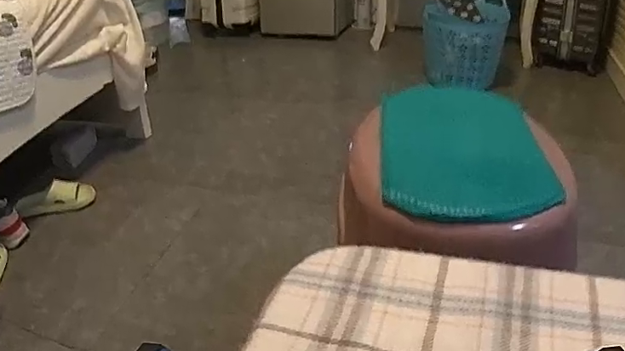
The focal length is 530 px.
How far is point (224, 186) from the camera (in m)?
1.381
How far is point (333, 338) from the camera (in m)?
0.294
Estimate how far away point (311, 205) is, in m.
1.316
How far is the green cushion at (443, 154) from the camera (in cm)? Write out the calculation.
Real span ≈ 18.4 cm
Edges: (381, 154), (543, 154)
Apparent span = 543 - 381 = 162 px
Distance = focal length × real span / apparent span = 530 × 18.4 / 162 = 60.2 cm
